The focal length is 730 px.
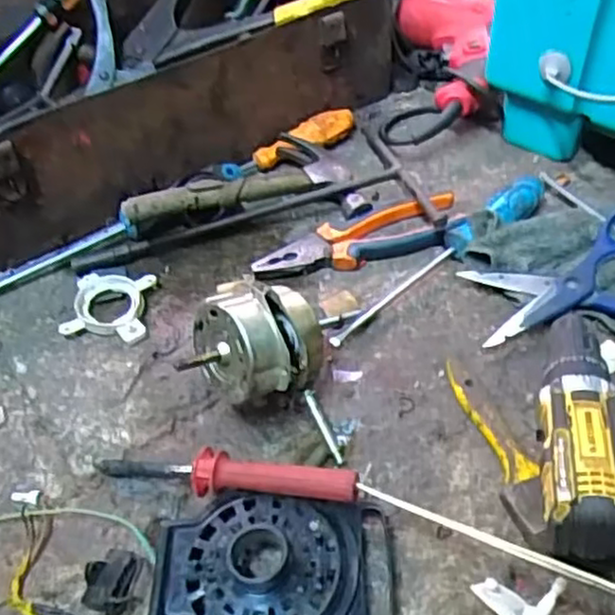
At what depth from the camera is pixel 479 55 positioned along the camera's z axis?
28.27 inches

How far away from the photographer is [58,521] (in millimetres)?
490

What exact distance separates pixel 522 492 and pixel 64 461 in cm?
31.2

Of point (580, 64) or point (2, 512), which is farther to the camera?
point (580, 64)

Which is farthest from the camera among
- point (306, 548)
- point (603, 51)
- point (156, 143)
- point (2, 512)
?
point (156, 143)

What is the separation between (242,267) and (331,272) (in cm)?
7.7

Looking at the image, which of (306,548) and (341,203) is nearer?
(306,548)

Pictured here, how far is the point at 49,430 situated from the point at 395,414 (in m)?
0.248

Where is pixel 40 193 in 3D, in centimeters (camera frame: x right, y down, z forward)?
(-21.5, -9.2, 61.2)

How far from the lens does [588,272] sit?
0.577 m

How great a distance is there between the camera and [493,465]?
505 mm

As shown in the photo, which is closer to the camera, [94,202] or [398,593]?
[398,593]

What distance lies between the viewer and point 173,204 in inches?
23.42

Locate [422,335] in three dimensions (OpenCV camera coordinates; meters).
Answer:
(0.091, 0.022, 0.575)

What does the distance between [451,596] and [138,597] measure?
195 millimetres

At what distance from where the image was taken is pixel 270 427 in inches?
20.93

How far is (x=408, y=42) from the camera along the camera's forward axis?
0.781m

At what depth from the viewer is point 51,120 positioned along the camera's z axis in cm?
57.3

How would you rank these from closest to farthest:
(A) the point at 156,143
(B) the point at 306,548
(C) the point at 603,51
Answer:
(B) the point at 306,548 < (C) the point at 603,51 < (A) the point at 156,143

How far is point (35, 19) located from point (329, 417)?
1.398 ft

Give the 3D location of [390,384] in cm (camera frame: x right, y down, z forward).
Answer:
(6.3, 5.8, 54.9)

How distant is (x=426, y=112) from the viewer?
0.750 metres

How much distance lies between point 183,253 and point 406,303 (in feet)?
0.640
